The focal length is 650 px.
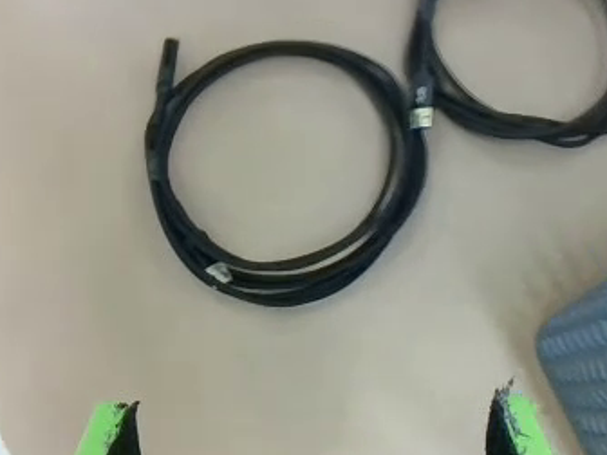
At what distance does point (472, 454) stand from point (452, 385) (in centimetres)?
4.3

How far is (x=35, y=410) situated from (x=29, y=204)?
4.96 inches

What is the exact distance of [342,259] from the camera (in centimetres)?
37.4

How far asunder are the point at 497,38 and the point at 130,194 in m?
0.263

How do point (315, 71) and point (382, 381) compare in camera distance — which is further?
point (315, 71)

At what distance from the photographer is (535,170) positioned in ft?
1.306

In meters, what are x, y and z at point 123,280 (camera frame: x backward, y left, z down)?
(-0.374, 0.106, 0.031)

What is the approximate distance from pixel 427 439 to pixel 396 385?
37 millimetres

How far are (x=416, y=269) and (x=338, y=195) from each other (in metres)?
0.064

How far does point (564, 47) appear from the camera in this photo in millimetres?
421

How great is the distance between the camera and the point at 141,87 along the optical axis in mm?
403

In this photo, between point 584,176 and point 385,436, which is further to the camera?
point 584,176

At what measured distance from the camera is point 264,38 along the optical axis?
414mm

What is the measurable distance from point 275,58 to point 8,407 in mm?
274

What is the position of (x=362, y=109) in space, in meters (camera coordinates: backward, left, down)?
(-0.404, -0.037, -0.074)

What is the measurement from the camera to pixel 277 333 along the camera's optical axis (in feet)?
1.213

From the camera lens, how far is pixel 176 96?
39.4 centimetres

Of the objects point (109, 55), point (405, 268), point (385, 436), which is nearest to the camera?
point (385, 436)

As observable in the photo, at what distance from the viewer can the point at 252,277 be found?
36.9cm

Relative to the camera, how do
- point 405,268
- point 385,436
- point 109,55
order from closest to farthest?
point 385,436 → point 405,268 → point 109,55

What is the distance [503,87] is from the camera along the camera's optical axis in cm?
41.1

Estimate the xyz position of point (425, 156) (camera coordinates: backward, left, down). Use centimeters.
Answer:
(-38.6, -7.3, -4.3)
